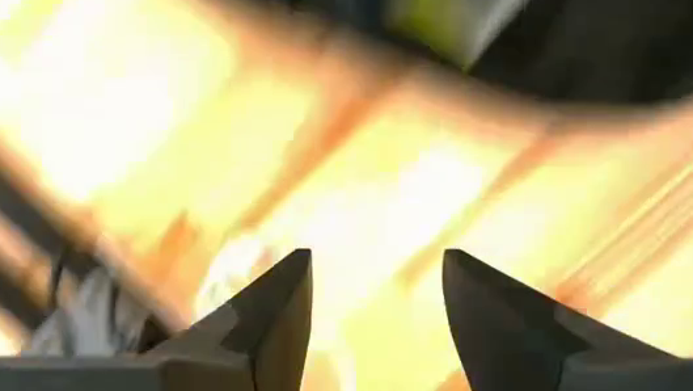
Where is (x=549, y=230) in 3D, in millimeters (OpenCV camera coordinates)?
(151, 26, 317)

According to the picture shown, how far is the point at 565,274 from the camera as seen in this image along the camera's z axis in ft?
1.061

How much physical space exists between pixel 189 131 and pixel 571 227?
28.8cm

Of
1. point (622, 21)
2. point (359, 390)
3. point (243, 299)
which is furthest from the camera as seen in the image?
point (359, 390)

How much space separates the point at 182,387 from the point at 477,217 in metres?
0.299

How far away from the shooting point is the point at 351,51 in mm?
292

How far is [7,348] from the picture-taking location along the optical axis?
1.029 feet

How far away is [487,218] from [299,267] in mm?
251

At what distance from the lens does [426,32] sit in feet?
0.943

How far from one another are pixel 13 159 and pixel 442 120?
1.012 feet

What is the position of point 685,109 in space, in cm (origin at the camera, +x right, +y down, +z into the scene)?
(24.3, -6.2, 30.4)

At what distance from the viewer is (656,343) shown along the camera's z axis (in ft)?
1.096

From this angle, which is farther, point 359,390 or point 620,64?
point 359,390

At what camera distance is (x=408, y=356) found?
0.332 m

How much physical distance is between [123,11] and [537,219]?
0.328 metres

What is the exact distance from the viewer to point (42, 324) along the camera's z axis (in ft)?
0.998

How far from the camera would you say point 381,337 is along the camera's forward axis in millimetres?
329

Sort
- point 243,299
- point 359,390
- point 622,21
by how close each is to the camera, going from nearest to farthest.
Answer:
point 243,299 → point 622,21 → point 359,390

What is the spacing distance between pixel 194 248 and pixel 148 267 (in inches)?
1.50

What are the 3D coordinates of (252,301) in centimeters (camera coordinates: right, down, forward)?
(-1.7, 1.9, 7.4)

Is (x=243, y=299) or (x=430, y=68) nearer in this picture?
(x=243, y=299)

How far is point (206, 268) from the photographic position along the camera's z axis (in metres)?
0.315
